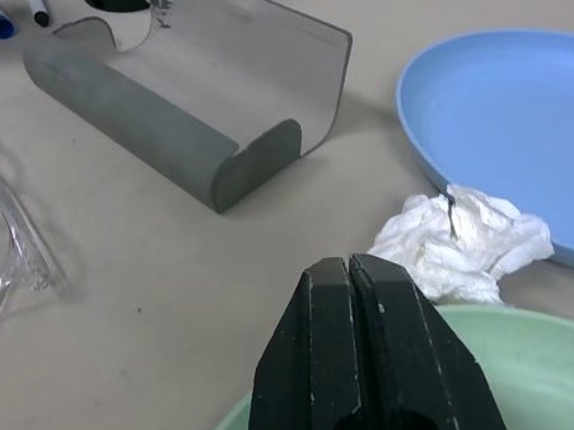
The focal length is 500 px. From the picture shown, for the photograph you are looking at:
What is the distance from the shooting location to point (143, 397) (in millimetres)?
156

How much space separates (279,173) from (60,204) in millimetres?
95

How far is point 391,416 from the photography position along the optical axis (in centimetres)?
6.1

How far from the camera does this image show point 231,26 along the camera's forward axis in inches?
10.55

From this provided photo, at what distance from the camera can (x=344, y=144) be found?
24.9cm

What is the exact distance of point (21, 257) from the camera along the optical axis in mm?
193

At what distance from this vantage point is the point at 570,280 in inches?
7.63

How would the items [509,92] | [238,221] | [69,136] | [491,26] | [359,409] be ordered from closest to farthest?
1. [359,409]
2. [238,221]
3. [69,136]
4. [509,92]
5. [491,26]

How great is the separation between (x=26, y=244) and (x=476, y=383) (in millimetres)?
184

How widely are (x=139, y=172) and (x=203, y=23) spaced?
10.3 cm

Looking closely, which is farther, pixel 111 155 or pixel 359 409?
pixel 111 155

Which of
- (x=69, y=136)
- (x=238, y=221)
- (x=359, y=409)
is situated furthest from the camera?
(x=69, y=136)

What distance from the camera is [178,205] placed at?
217mm

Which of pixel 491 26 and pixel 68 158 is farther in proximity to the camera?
pixel 491 26

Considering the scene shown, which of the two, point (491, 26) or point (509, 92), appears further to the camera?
point (491, 26)

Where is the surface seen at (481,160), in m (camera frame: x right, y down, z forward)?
(0.094, -0.026, 0.242)

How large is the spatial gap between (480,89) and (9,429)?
10.52 inches

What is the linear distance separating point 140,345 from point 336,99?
0.467 feet

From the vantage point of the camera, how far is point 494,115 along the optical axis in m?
0.267

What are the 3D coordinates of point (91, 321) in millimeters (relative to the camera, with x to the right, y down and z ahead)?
(-68, 37, 175)

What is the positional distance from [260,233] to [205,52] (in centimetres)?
13.4

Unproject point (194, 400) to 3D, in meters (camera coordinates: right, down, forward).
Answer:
(-0.029, 0.058, 0.156)

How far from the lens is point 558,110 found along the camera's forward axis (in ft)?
0.911
